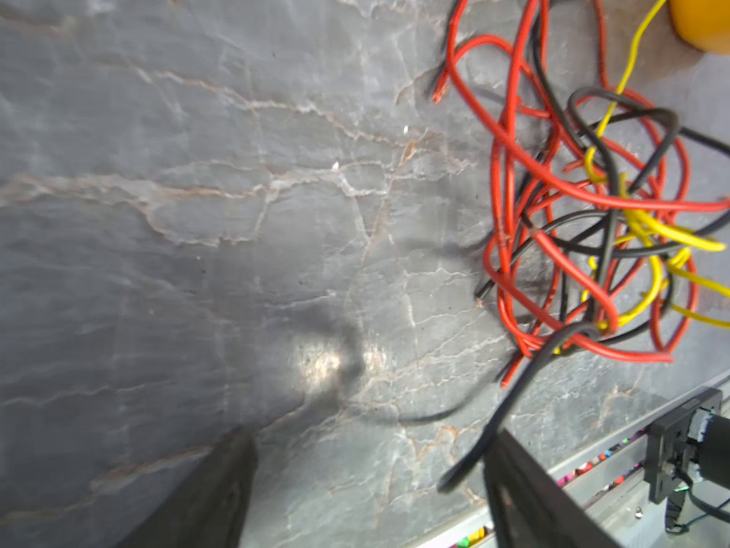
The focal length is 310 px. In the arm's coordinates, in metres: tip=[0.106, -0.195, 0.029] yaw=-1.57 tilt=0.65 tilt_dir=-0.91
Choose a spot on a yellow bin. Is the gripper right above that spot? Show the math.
Yellow bin: at (726, 27)
Spot straight below the gripper: (328, 414)
Error right in the image ~ 0.294 m
Error up in the image ~ 0.198 m
Image right, in the arm's axes = (cos(yaw), sin(yaw)) = (cos(-1.57), sin(-1.57)) = (0.001, -1.000)
Image up, in the arm's axes = (-sin(yaw), cos(yaw)) = (1.000, 0.001)
Move = error right * image right + error up * image up = 0.294 * (0.001, -1.000) + 0.198 * (1.000, 0.001) = (0.198, -0.294) m
New position = tip + move = (0.106, -0.195) + (0.198, -0.294) = (0.304, -0.489) m
Distance to move = sqrt(0.198**2 + (-0.294)**2) = 0.354 m
Lined up (within 0.02 m)? 0.354 >= 0.02, so no
